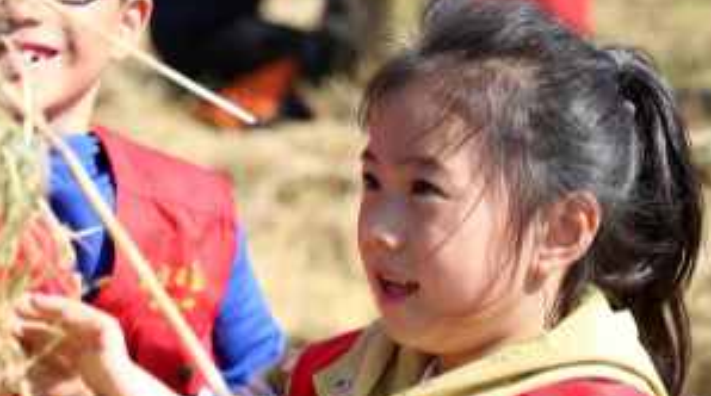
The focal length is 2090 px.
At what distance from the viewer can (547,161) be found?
1.94m

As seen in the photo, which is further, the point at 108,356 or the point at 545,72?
the point at 545,72

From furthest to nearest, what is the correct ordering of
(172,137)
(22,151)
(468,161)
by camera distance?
(172,137) → (468,161) → (22,151)

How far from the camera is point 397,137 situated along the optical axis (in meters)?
1.90

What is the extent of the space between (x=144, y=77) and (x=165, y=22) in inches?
22.4

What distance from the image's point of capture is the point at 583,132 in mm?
1975

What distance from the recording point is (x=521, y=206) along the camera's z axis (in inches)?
75.5

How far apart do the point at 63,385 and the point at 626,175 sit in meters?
0.61

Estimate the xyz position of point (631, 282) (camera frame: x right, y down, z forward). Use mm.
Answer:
(275, 84, 2081)

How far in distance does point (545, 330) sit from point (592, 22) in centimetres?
654

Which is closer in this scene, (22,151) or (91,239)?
(22,151)

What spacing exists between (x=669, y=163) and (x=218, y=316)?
0.58m

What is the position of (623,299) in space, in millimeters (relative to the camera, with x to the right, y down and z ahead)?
(272, 103, 2117)

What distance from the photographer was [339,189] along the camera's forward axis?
250 inches

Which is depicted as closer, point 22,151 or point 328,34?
point 22,151

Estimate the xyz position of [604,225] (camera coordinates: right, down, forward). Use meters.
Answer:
(0.24, 0.03, 2.01)

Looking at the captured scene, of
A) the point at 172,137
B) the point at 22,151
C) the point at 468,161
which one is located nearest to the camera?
the point at 22,151

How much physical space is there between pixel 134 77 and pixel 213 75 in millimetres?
503

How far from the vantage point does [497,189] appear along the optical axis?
6.23ft

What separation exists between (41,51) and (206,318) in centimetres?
39

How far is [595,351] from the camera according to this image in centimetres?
188

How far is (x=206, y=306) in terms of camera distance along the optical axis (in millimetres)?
2333

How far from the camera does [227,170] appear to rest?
251 inches
